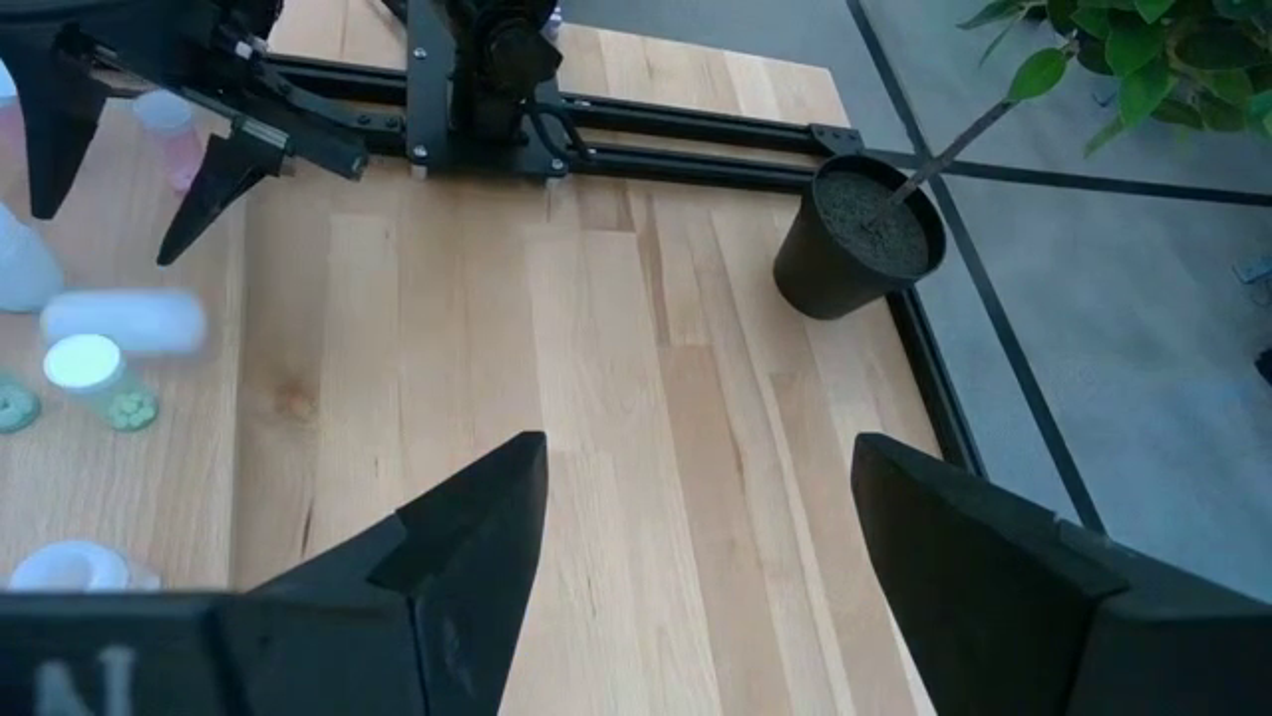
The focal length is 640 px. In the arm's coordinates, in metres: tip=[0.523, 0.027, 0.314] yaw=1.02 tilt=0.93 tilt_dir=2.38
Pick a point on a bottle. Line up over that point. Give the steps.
Bottle: at (86, 368)
Spot straight below the gripper: (509, 655)
Offset right in the image ~ -0.208 m
Offset up in the image ~ 0.095 m
Image right, in the arm's axes = (cos(yaw), sin(yaw)) = (cos(1.02), sin(1.02)) = (0.523, 0.852)
Image up, in the arm's axes = (-sin(yaw), cos(yaw)) = (-0.852, 0.523)
Move = offset right * image right + offset up * image up = -0.208 * (0.523, 0.852) + 0.095 * (-0.852, 0.523) = (-0.190, -0.128) m
New position = tip + move = (0.523, 0.027) + (-0.190, -0.128) = (0.333, -0.101) m
Distance to move = sqrt((-0.190)**2 + (-0.128)**2) = 0.229 m
Lined up already (within 0.02 m)? 0.229 >= 0.02, so no
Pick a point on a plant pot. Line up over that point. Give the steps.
Plant pot: at (837, 271)
Spot straight below the gripper: (509, 655)
Offset right in the image ~ 0.217 m
Offset up in the image ~ 0.275 m
Image right, in the arm's axes = (cos(yaw), sin(yaw)) = (cos(1.02), sin(1.02)) = (0.523, 0.852)
Image up, in the arm's axes = (-sin(yaw), cos(yaw)) = (-0.852, 0.523)
Move = offset right * image right + offset up * image up = 0.217 * (0.523, 0.852) + 0.275 * (-0.852, 0.523) = (-0.121, 0.329) m
New position = tip + move = (0.523, 0.027) + (-0.121, 0.329) = (0.402, 0.356) m
Distance to move = sqrt((-0.121)**2 + 0.329**2) = 0.351 m
Lined up already (within 0.02 m)? 0.351 >= 0.02, so no
